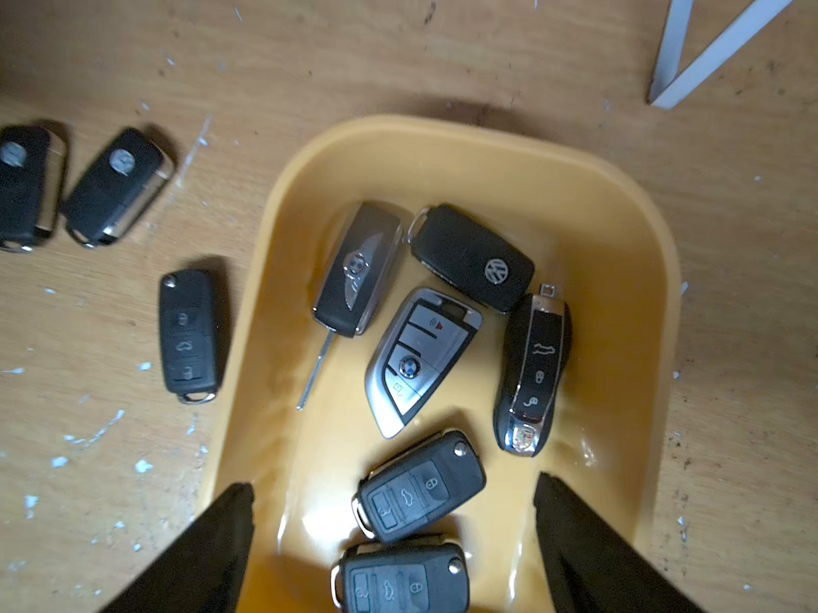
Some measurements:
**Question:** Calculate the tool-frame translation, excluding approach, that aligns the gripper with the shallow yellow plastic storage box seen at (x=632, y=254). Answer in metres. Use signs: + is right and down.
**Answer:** (0.103, -0.040)

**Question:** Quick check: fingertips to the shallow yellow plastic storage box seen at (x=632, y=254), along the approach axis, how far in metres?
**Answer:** 0.077

